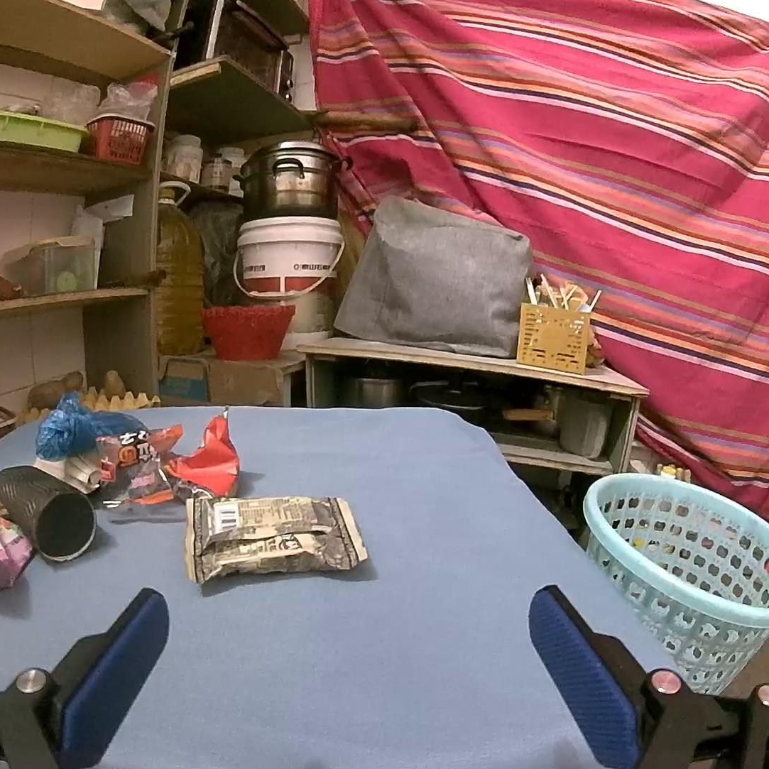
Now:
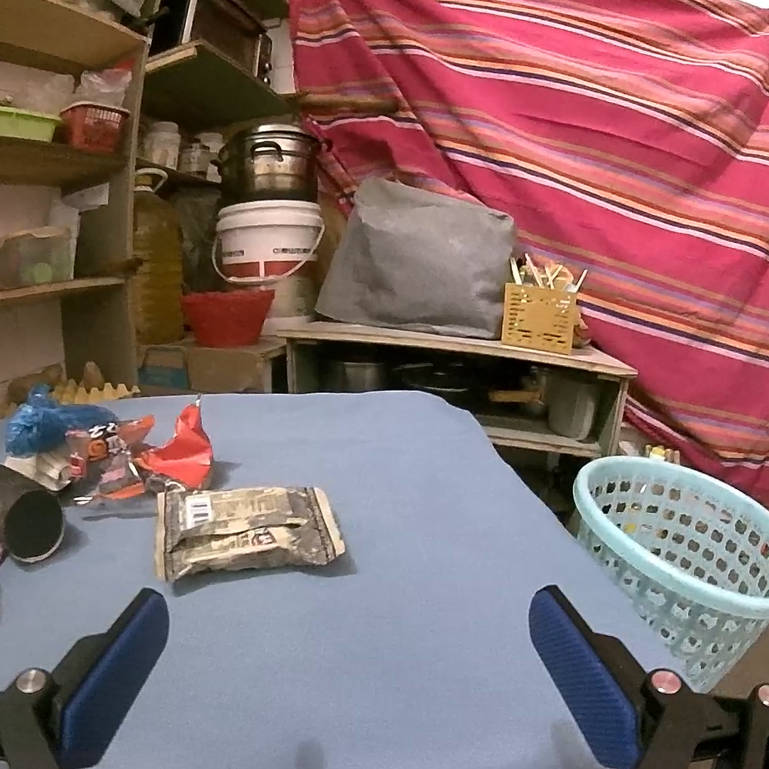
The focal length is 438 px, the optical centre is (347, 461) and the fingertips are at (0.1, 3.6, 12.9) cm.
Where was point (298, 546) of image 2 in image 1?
[323, 552]
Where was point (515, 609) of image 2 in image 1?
[521, 617]
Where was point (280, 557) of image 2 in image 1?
[305, 562]
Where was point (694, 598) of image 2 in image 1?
[697, 607]
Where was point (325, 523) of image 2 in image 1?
[348, 532]
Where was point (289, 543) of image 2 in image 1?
[314, 549]
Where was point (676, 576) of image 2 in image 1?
[680, 587]
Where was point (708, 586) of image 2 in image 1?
[711, 596]
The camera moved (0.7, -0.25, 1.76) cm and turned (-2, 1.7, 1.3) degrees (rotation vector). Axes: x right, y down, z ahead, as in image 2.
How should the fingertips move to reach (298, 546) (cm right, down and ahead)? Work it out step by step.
In image 1: (323, 552)
Lens distortion: small
With the camera's turn undone = (323, 552) rotated by (2, -1.7, -1.3) degrees = (312, 537)
Disparity in x = 312 - 298 = 14 px
Pixels from centre = 312 - 347 = -35 px
Depth = (focal length * move right - pixels from centre * move ahead) / disparity = (438 * 0.7 - (-35) * 1.76) / 14 = (306.6 - (-61.6)) / 14 = 368.2 / 14 = 26.3 cm
Right of the camera = (x - centre x) * depth / focal length = (298 - 347) * 26.3 / 438 = -2.9 cm
Down from the camera = (y - centre y) * depth / focal length = (546 - 461) * 26.3 / 438 = 5.1 cm
Offset = (right, down, depth) - fingertips = (-2.9, 5.1, 26.3) - (0.1, 3.6, 12.9) = (-3.0, 1.5, 13.4) cm
Between the fingers? no
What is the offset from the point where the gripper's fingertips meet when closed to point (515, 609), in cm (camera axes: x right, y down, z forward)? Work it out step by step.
In image 1: (521, 617)
Lens distortion: too large to triangulate
Depth by eye ≈ 23.5 cm
Right of the camera ≈ 10.0 cm
Down from the camera ≈ 8.8 cm
Offset = (right, down, depth) - fingertips = (10.0, 8.8, 23.5) - (0.1, 3.6, 12.9) = (9.9, 5.2, 10.6) cm
Between the fingers? no
